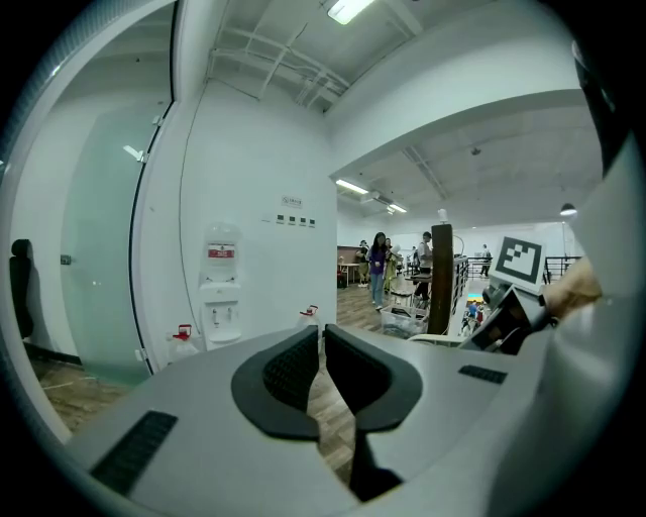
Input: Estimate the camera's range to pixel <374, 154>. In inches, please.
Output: 53.7 inches
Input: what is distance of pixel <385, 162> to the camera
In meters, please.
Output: 3.252 meters
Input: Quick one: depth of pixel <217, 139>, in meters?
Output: 1.047 meters
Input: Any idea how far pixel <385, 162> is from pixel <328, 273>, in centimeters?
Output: 323.9 centimeters
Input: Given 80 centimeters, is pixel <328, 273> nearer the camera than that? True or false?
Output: false
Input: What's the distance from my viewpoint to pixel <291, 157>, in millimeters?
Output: 1524 millimeters
